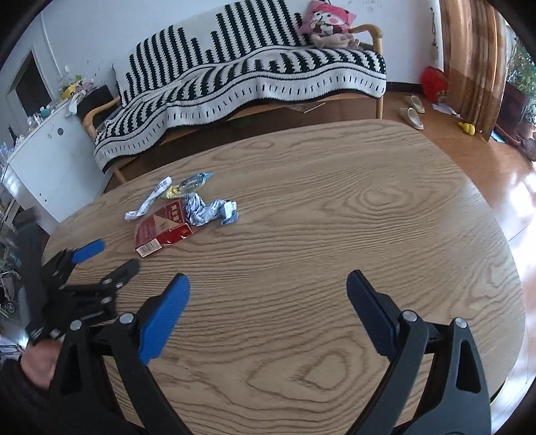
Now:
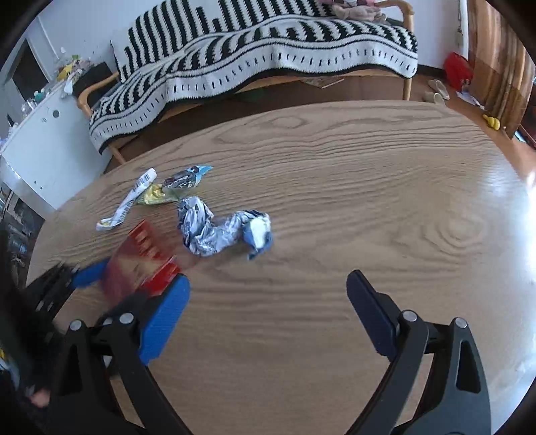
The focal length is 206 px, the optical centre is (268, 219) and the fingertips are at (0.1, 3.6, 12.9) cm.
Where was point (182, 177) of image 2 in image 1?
[193, 180]
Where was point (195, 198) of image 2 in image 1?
[194, 193]
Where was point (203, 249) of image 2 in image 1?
[198, 219]
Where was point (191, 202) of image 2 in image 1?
[192, 195]
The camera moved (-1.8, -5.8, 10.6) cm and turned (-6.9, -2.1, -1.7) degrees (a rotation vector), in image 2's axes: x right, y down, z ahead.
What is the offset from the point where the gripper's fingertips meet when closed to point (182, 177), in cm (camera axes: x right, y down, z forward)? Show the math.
In image 1: (193, 180)
Lens distortion: small
Corrected for the turn = (193, 180) rotated by (6.9, 2.1, 1.7) degrees = (201, 152)
Shift in y = 152 - 177 = -25 px
Pixels from centre = 152 - 219 = -67 px
Depth = (focal length * move down - pixels from centre * move ahead) / shift = (206 * (-5.8) - (-67) * 10.6) / (-25) = (-1194.8 - (-710.2)) / (-25) = -484.6 / (-25) = 19.4 cm
Right of the camera ~ -8.8 cm
Down from the camera ~ -4.2 cm
From the fingertips = (right, down, depth) - fingertips = (-8.8, -4.2, 19.4) - (0.1, 3.6, 12.9) = (-8.9, -7.8, 6.5) cm
Is that point where the fingertips would close? no
